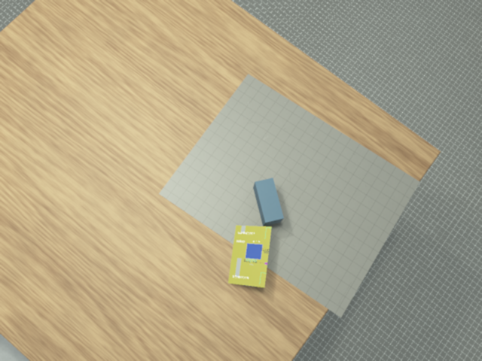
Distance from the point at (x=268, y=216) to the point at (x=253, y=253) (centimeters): 6.3
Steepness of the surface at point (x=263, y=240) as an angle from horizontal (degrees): 32
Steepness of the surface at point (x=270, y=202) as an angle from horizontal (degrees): 0
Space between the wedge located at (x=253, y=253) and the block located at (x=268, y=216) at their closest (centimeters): 0.4
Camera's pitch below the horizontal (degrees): 75
